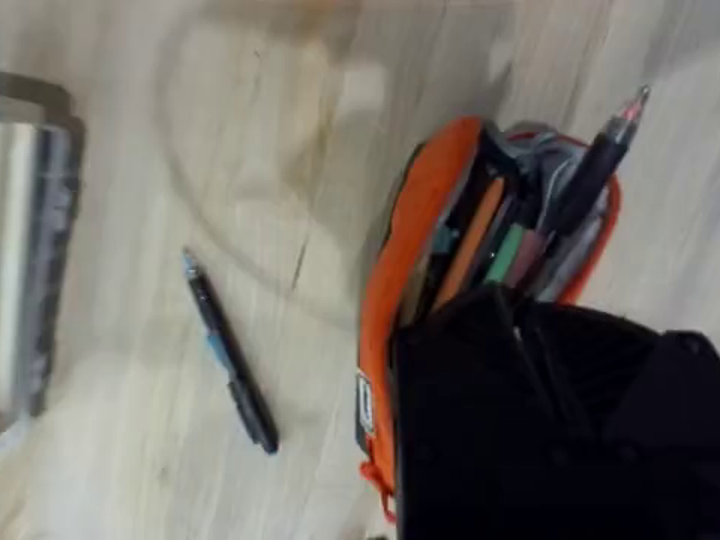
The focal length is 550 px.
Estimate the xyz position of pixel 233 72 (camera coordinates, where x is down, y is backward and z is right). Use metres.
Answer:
(-0.112, -0.317, -0.072)

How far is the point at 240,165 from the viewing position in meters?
0.328

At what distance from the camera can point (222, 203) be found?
0.333 meters

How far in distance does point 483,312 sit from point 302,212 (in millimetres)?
185

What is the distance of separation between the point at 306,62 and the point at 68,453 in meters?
0.298

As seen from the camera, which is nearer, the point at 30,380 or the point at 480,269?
the point at 480,269

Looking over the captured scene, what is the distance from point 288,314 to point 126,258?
10.4 cm

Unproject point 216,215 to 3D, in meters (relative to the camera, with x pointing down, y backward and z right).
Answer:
(-0.033, -0.335, -0.086)

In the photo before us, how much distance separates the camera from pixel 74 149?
0.327 meters

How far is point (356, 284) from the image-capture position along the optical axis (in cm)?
34.3

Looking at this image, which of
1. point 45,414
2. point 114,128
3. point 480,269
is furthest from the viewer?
point 45,414

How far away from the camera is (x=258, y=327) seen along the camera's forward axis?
0.351 metres

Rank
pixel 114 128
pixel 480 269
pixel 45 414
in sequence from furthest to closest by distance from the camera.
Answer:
pixel 45 414 → pixel 114 128 → pixel 480 269

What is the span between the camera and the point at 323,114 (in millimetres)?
321

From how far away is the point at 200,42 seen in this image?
31.4 cm

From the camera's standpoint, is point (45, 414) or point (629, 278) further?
point (45, 414)

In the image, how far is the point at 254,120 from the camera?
1.058 feet

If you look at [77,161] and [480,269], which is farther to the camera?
[77,161]

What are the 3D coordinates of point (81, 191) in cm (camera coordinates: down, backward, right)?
(-4.7, -33.3, -16.5)

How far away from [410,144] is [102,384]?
24.9 centimetres

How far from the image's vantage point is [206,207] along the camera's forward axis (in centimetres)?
33.4

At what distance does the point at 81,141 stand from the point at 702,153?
36.8 cm

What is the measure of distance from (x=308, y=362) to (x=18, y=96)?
22.9 cm
